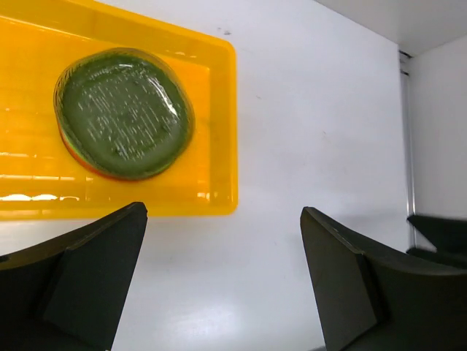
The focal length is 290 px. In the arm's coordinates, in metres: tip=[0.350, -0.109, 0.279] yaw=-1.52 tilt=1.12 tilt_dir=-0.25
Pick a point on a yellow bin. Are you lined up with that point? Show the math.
Yellow bin: at (47, 34)
Going straight down, the gripper lands at: (124, 216)
Error right in the image ≈ -0.105 m
Error up in the image ≈ 0.216 m
Image right, in the arm's axes = (cos(yaw), sin(yaw)) = (cos(-1.52), sin(-1.52)) = (0.051, -0.999)
Image up, in the arm's axes = (-sin(yaw), cos(yaw)) = (0.999, 0.051)
Move = error right × image right + error up × image up = -0.105 × (0.051, -0.999) + 0.216 × (0.999, 0.051) = (0.210, 0.116) m
Target = tip + move = (0.350, -0.109) + (0.210, 0.116) = (0.560, 0.007) m
Length of the move = √(0.210² + 0.116²) = 0.240 m
Lined up (within 0.02 m)? 0.240 ≥ 0.02, so no
